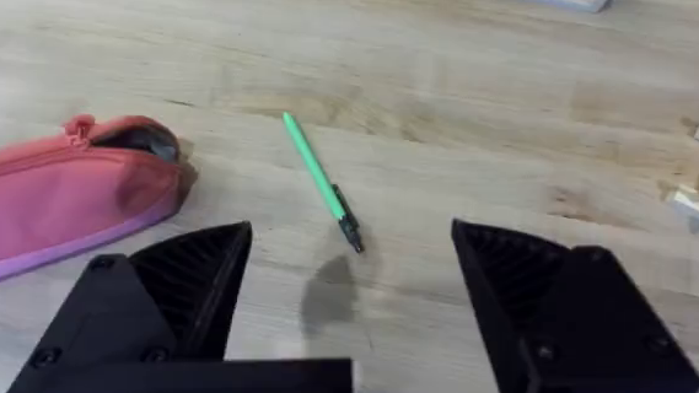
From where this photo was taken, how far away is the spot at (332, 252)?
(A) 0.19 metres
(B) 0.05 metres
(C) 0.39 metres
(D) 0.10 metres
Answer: (C)
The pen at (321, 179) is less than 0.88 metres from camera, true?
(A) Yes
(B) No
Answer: (A)
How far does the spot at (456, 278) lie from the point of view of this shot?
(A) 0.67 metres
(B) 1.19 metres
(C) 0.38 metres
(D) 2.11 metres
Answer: (C)
